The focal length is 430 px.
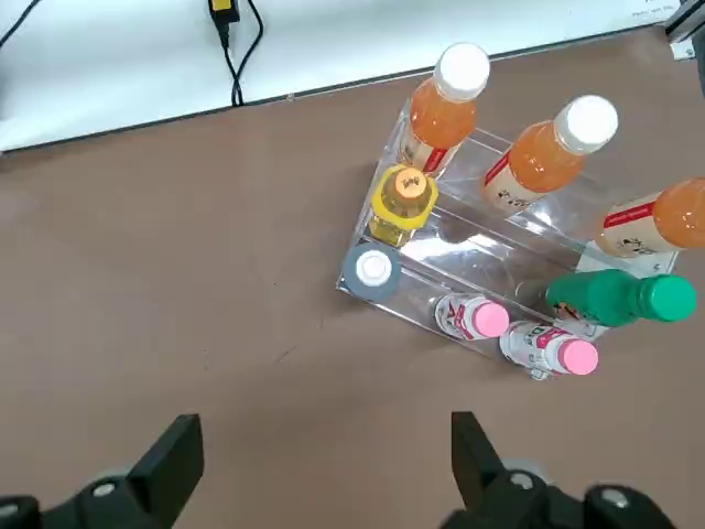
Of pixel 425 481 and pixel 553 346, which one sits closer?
pixel 553 346

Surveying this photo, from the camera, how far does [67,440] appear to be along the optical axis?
0.675 meters

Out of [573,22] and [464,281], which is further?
[573,22]

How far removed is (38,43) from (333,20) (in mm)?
510

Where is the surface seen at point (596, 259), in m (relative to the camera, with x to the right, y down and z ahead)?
(0.288, -0.008, 0.503)

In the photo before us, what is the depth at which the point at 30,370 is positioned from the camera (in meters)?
0.684

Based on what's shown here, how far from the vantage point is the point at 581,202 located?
1.623ft

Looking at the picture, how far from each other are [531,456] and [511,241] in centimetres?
33.7

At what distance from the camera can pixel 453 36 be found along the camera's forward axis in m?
0.718

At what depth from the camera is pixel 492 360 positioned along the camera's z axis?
67.5 centimetres

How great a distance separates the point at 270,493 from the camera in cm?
66.4

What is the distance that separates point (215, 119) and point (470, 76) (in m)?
0.524

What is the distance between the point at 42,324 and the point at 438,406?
654 millimetres

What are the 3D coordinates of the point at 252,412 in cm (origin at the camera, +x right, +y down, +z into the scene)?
(-16.0, 23.2, 67.4)

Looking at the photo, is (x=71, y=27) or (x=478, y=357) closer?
(x=478, y=357)

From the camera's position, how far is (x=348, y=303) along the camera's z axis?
2.249ft

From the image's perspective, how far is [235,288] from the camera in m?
0.690

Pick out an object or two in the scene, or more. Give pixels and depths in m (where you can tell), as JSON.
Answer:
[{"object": "brown table", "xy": [264, 331], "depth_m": 0.684}, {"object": "green bottle", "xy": [622, 298], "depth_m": 0.437}, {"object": "clear acrylic slanted rack", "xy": [468, 248]}]
